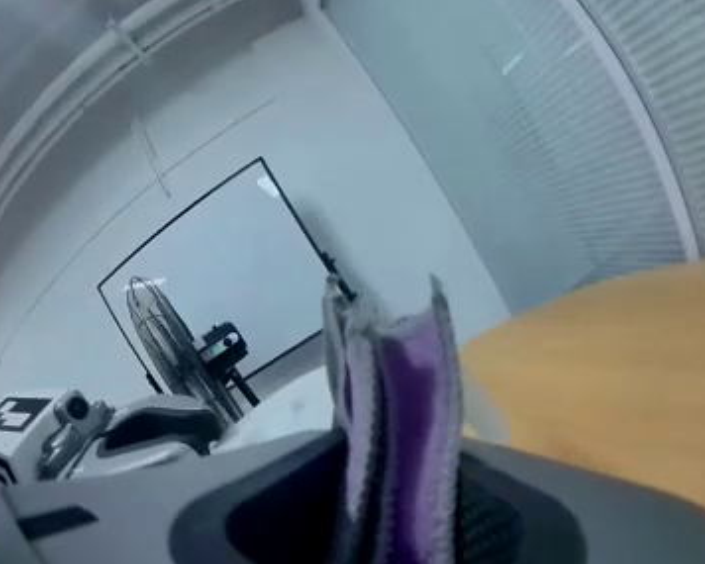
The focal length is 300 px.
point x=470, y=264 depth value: 154.2 cm.
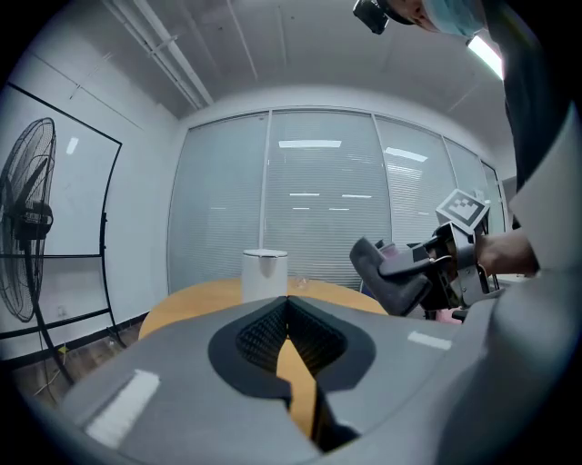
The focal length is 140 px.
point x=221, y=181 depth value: 117.5 cm.
